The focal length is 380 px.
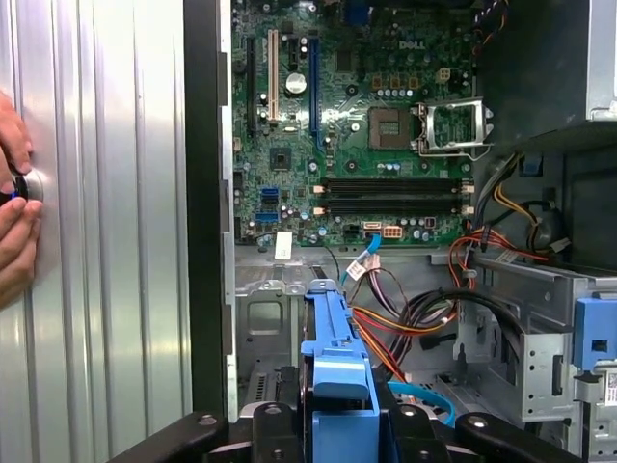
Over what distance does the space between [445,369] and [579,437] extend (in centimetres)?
16.2

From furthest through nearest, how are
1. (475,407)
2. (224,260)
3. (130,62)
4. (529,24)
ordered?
(130,62)
(475,407)
(529,24)
(224,260)

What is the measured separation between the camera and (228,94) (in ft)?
0.75

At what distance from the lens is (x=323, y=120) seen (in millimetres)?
380

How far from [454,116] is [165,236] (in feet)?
1.06

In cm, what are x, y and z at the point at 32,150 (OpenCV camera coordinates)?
(-27.7, -8.6, 37.7)

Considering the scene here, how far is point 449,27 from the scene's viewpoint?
381mm

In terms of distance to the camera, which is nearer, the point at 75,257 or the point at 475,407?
the point at 475,407

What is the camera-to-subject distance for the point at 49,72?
378 millimetres

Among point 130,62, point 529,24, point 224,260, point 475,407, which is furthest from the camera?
point 130,62

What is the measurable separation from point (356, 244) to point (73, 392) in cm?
33.7

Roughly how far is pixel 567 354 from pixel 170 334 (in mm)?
356

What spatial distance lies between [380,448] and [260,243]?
0.28 m

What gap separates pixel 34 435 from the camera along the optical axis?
1.306 ft

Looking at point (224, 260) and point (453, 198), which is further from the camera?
point (453, 198)

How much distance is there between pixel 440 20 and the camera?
38.0cm

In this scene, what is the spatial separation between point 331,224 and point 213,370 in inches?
7.80

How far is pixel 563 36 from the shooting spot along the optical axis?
0.884 ft

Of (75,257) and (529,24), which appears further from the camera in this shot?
(75,257)

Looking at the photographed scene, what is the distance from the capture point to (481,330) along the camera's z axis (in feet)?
1.17

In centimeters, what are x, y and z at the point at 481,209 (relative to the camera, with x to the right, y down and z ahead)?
(17.6, -2.7, 38.6)

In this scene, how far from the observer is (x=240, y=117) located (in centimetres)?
37.4

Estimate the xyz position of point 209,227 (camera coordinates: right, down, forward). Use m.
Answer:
(-0.059, -0.006, 0.226)
